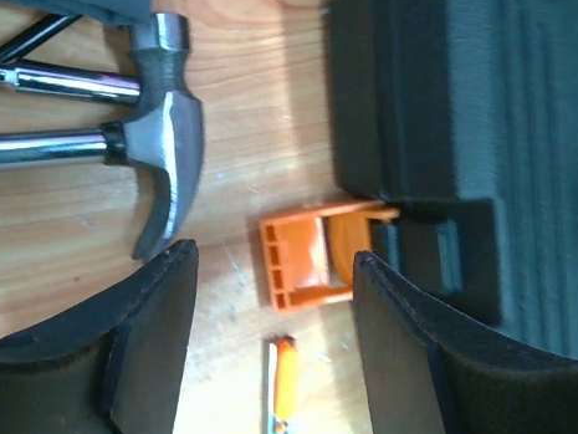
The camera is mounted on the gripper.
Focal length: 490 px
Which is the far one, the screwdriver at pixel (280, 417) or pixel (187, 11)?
The screwdriver at pixel (280, 417) is the more distant one.

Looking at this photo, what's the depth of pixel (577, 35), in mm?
The depth is 168mm.

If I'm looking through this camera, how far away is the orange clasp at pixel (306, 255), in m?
0.185m or so.

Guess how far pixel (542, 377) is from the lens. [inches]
About 1.7in.

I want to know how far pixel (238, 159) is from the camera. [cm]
It's about 17.3cm away.

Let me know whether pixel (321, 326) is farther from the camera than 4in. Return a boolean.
true

